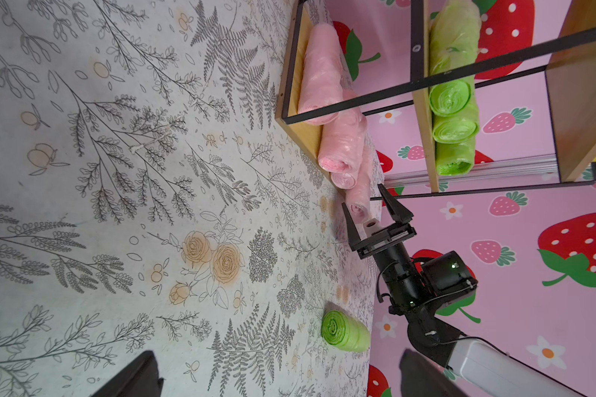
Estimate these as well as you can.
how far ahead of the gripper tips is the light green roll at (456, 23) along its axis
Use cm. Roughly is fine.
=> 30
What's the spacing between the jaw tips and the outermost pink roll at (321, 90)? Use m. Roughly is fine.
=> 0.32
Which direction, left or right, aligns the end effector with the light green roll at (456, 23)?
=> right
